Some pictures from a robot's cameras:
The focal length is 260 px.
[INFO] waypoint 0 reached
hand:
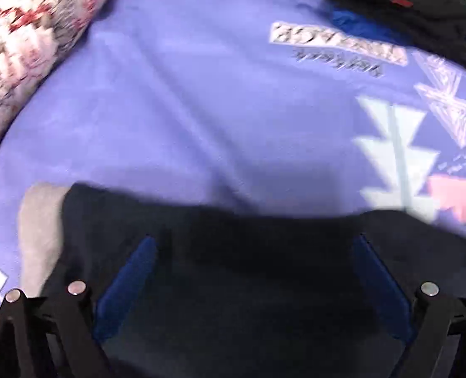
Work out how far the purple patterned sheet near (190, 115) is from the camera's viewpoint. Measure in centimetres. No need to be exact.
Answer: 21
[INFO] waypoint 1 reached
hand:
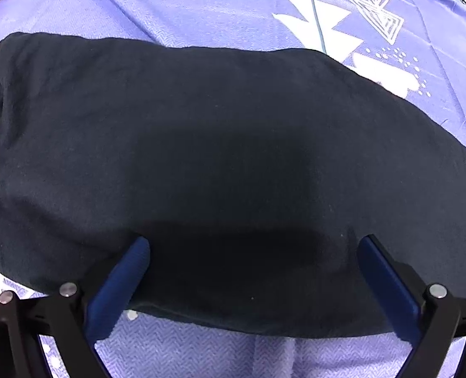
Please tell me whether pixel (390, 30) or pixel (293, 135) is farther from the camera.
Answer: pixel (390, 30)
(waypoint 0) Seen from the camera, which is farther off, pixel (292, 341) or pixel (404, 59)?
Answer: pixel (404, 59)
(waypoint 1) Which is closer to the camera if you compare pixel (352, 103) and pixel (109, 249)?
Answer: pixel (109, 249)
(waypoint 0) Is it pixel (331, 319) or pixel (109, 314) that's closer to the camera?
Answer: pixel (109, 314)
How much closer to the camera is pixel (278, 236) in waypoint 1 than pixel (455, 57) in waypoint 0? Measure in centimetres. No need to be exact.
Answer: 11
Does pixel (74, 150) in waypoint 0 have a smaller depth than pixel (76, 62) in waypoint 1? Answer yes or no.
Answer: no
